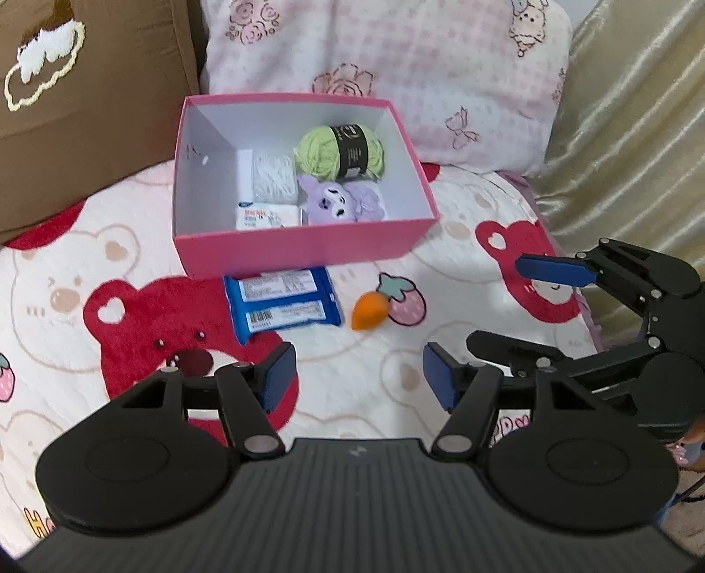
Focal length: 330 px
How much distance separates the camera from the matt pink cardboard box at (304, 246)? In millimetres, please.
345 millimetres
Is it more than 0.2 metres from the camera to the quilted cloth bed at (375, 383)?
yes
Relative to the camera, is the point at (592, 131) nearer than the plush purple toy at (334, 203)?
no
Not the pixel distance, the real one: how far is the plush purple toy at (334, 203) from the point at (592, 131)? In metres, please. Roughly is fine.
0.78 metres
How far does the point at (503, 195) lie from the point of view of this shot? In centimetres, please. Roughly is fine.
58 centimetres
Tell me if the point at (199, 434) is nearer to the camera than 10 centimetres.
yes
